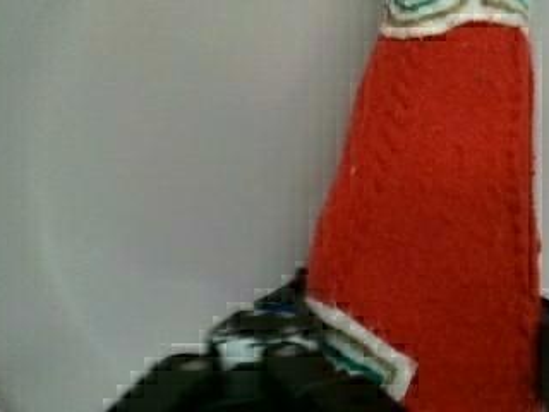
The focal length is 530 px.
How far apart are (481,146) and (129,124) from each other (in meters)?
0.107

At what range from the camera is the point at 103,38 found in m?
0.169

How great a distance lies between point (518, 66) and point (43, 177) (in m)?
0.147

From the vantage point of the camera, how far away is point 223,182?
0.171 m

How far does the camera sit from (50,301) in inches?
6.83

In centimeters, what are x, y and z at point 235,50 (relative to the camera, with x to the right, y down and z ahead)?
(-1.2, -5.0, 17.0)

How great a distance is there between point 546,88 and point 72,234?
0.161m

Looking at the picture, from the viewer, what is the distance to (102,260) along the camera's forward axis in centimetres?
17.3

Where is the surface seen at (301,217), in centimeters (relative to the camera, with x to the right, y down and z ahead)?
(0.9, 0.4, 17.2)

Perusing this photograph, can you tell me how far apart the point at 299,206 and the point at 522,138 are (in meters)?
0.069

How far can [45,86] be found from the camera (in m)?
0.170

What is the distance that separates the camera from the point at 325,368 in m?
0.102

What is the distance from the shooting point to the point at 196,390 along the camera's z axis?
95mm

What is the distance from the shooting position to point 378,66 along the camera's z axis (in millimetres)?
148

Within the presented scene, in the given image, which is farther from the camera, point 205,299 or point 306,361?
point 205,299

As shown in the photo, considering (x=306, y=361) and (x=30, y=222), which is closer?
(x=306, y=361)

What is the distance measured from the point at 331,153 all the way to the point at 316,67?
2.8 centimetres

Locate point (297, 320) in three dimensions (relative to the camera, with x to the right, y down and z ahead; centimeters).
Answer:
(0.6, 2.7, 12.6)

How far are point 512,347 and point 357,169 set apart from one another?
61 mm

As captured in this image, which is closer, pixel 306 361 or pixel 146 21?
pixel 306 361

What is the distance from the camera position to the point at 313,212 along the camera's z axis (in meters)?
0.172
